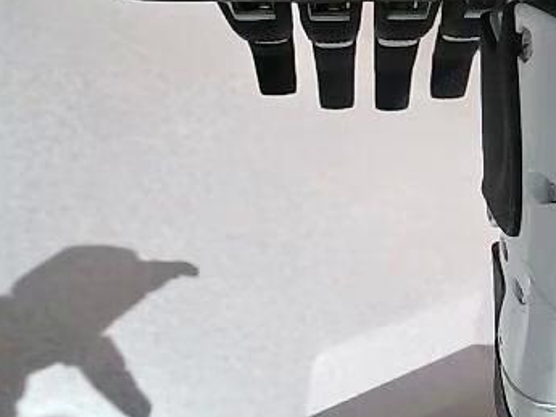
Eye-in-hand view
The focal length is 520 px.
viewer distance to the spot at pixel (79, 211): 55.4 centimeters
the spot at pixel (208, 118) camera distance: 64.1 centimeters
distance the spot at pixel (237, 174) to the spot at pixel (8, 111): 23.5 centimeters
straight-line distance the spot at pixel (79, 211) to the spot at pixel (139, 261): 7.5 centimeters
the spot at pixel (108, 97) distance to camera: 60.3 centimeters
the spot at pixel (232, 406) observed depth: 54.9 centimeters
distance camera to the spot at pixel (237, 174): 63.4 centimeters
